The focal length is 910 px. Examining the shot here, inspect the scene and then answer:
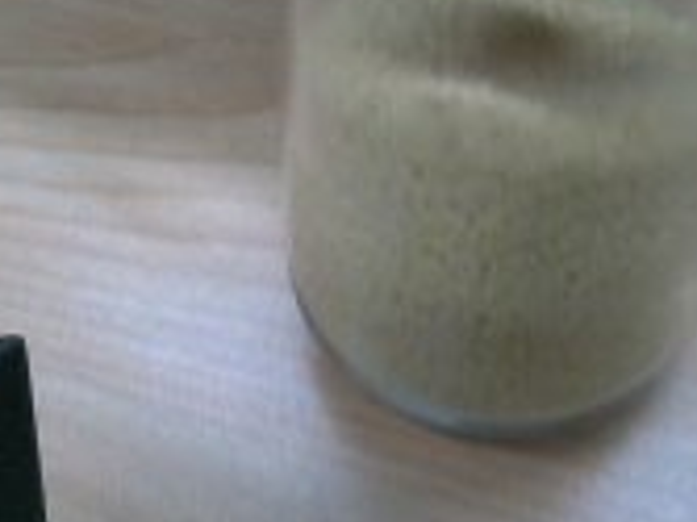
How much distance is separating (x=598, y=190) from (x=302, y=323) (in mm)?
56

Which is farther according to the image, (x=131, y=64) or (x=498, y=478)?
(x=131, y=64)

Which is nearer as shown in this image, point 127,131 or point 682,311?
point 682,311

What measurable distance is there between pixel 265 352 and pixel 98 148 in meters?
0.051

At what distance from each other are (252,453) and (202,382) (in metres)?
0.012

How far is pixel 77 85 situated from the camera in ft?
0.517

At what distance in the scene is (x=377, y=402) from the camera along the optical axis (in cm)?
11.2

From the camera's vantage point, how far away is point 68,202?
0.459ft

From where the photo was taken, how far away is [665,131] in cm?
7.4

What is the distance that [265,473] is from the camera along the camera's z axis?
0.107 m

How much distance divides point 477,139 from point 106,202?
8.1 cm

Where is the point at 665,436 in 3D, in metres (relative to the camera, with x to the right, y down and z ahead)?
(0.038, 0.021, 0.106)

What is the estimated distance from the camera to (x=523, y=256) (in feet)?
0.256

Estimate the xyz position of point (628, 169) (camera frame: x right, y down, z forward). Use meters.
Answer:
(0.023, -0.007, 0.073)

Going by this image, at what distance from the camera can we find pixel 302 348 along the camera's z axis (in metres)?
0.119

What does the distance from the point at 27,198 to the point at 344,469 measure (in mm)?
70

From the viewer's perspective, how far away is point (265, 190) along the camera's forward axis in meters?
0.139

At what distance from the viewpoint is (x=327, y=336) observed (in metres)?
0.102

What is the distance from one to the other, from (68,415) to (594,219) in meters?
0.072

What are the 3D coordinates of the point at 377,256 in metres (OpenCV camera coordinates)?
(0.003, 0.000, 0.085)
